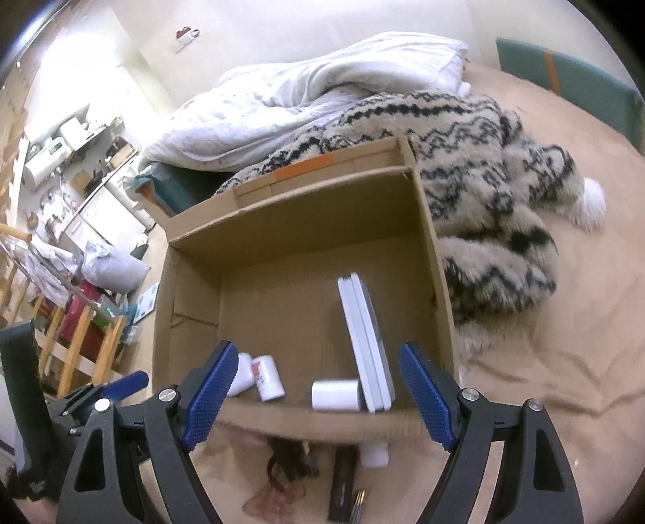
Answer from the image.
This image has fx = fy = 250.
Q1. how far past the box at (306,417) is the white duvet at (306,100), depth-wise
Give it in centimetres. Leave out the unit.
A1. 37

Q2. Distance, the plug at (335,395) to the box at (306,417)? Give it in centimetres. Leave out the unit.
A2. 3

Q3. Would the plug at (335,395) be more than 46 cm from the camera in this shot?
A3. Nope.

Q4. Depth check: is the bottle at (267,377) in front of the surface at (505,298) from the camera's point of view?
A4. Nope.

Q5. Depth of the patterned fluffy blanket at (483,193) from the viewer? Give it in centimetres. Leave out the unit.
A5. 20

Q6. Any idea how far the patterned fluffy blanket at (483,193) is from the white duvet at (306,100)? Give it in centimetres. Leave out the unit.
A6. 58

Q7. Looking at this photo, is the surface at (309,79) farther from the camera than the remote at (365,343)?
A7. Yep.

